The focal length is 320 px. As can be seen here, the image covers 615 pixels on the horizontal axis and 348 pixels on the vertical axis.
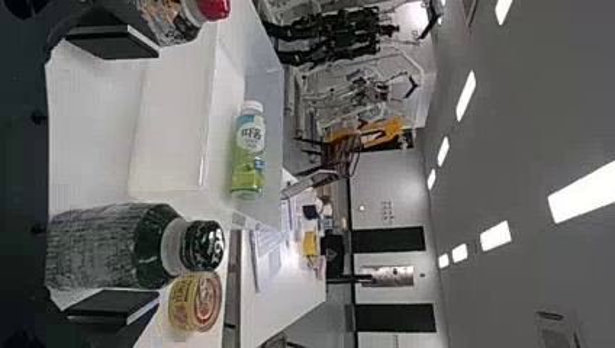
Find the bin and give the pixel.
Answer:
(170, 129)

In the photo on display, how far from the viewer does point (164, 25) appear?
0.935 feet

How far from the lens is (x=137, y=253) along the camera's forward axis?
19.2 centimetres

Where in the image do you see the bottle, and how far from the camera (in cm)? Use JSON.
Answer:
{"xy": [248, 155], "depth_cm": 51.7}

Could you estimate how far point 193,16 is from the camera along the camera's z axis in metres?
0.28

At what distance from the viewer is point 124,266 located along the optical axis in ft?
0.63

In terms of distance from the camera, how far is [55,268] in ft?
0.66

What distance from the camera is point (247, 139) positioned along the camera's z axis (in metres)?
0.52
